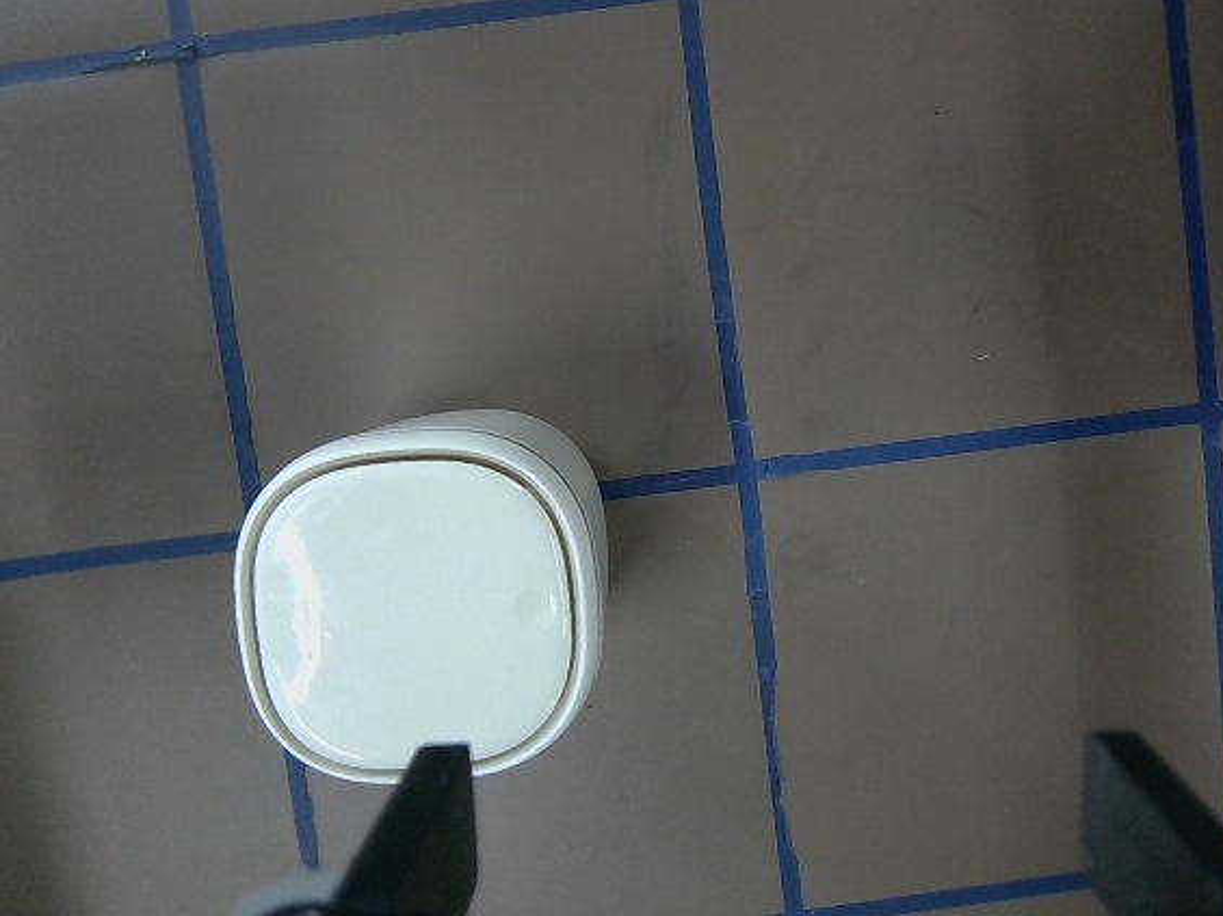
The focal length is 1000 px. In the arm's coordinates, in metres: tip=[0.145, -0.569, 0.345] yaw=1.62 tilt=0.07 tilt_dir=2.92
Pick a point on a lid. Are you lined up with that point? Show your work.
Lid: at (412, 592)
Where the gripper would land: (711, 496)
Gap right in the picture ≈ -0.113 m
Gap up in the picture ≈ -0.015 m
Picture right, in the arm's axes = (cos(yaw), sin(yaw)) = (cos(1.62), sin(1.62)) = (-0.049, 0.999)
Picture up, in the arm's axes = (-sin(yaw), cos(yaw)) = (-0.999, -0.049)
Move = gap right · picture right + gap up · picture up = -0.113 · (-0.049, 0.999) + (-0.015) · (-0.999, -0.049) = (0.021, -0.112) m
Goal = tip + move = (0.145, -0.569) + (0.021, -0.112) = (0.166, -0.681) m
Distance to move = √(0.021² + (-0.112)²) = 0.114 m
Lined up (within 0.02 m)? 0.114 ≥ 0.02, so no
